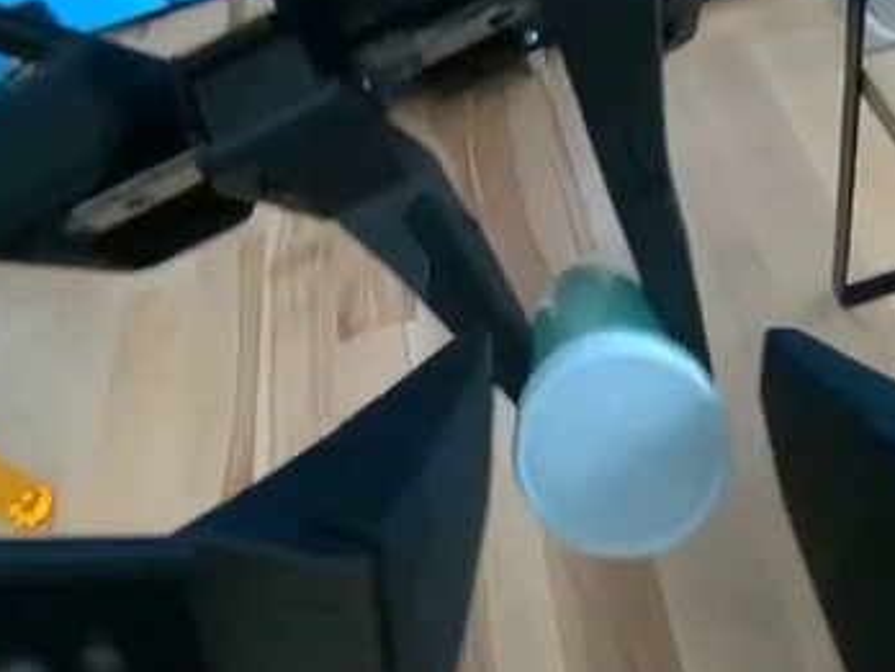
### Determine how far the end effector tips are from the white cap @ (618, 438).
0.011 m.

